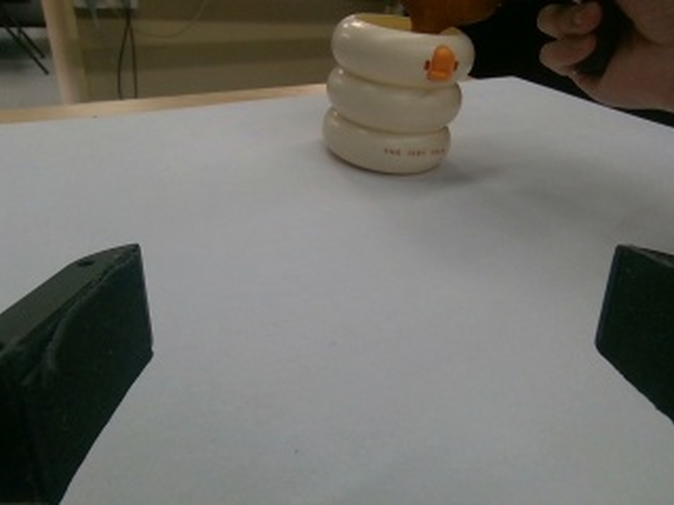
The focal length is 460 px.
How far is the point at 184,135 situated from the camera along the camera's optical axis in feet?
1.21

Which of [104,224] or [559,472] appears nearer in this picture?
[559,472]

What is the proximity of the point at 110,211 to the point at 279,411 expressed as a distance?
0.17 m

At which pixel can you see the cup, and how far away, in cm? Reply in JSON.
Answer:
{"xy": [392, 99], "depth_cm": 31.5}

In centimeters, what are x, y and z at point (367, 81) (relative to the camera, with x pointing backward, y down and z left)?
(-31.8, -11.9, -2.1)

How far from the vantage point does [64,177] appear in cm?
29.1

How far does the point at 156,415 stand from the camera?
160 millimetres

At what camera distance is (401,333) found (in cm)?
21.0

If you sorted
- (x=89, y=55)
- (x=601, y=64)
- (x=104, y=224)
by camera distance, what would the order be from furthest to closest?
(x=89, y=55), (x=601, y=64), (x=104, y=224)

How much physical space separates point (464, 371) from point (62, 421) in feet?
0.54

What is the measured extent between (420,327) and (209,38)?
1556mm

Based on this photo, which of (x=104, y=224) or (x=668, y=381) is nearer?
(x=668, y=381)

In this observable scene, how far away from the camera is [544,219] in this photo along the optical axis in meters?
0.32

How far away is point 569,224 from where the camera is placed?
12.63 inches

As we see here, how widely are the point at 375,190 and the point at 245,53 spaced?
4.780 ft

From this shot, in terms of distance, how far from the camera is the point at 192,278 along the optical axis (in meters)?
0.22

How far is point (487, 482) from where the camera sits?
155mm

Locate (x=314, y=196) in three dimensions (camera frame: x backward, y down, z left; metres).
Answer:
(-0.308, -0.038, 0.015)
